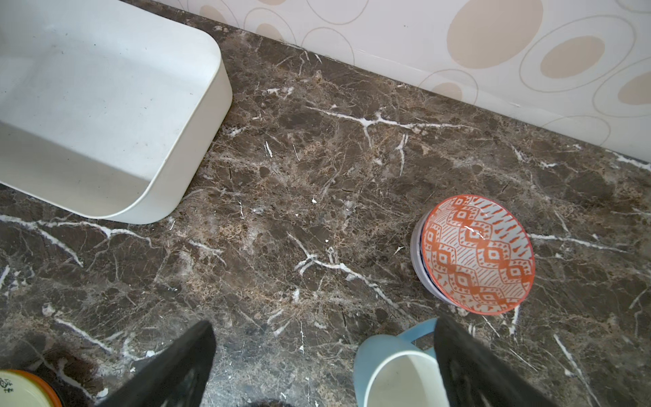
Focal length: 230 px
From the fingertips, the distance to the red-patterned bowl near (477, 253) comes to 11 inches.
Horizontally, the pale lilac bowl near (417, 257) is offset from the gripper to the right.
Moving straight along its axis, the tool tip reaches the level of the pale lilac bowl near (417, 257) after 5 inches.
